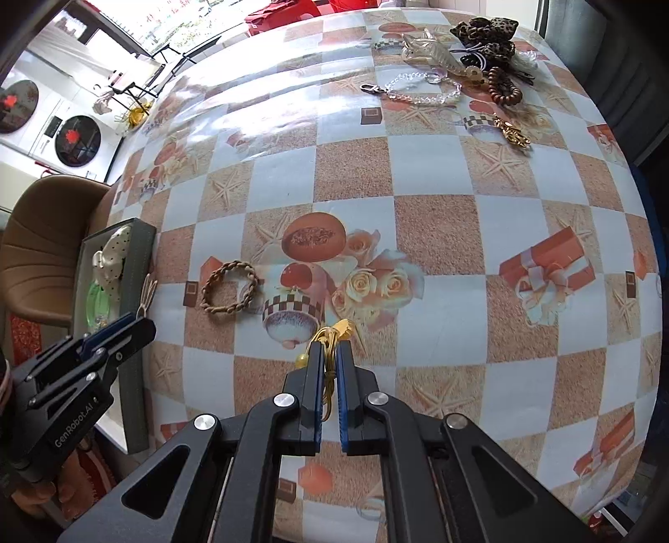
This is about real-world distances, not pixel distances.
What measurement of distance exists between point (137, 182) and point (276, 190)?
0.292 meters

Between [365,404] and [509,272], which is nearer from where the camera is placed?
[365,404]

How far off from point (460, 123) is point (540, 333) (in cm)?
19.6

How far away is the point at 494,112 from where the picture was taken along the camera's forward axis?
0.570 feet

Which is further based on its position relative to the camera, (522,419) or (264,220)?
(264,220)

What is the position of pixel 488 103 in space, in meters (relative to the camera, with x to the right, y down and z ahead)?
(0.167, -0.188, 0.177)

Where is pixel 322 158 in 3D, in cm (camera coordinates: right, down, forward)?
(-0.5, -11.5, 21.5)

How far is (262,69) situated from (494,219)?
0.365m

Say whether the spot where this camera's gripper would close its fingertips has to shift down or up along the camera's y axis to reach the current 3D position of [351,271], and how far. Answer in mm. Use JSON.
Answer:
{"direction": "up", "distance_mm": 47}

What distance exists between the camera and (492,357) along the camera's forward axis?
0.152 metres

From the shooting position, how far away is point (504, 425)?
0.454 feet

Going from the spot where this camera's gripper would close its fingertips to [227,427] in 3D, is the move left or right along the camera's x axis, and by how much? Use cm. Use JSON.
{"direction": "left", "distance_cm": 3.1}

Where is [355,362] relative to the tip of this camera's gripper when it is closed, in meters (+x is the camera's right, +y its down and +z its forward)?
(0.019, 0.019, 0.049)

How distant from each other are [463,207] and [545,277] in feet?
0.290

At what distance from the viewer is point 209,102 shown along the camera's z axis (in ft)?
0.955

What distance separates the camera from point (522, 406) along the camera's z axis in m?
0.137

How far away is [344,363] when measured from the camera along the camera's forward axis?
97 mm

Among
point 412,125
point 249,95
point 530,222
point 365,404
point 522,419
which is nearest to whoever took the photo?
point 365,404

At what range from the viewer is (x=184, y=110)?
30.9 centimetres

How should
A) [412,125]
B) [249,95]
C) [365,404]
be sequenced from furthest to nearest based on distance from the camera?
[249,95] → [412,125] → [365,404]

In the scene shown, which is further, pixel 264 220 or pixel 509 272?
pixel 264 220

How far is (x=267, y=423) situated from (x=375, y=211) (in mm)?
170

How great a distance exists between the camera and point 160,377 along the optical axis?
0.758ft

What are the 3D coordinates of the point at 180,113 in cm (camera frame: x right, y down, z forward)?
(-25.4, -29.5, 31.3)

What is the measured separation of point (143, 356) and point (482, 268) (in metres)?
0.360

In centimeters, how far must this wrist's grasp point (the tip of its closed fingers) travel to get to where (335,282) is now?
7.5

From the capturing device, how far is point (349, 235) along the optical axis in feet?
0.643
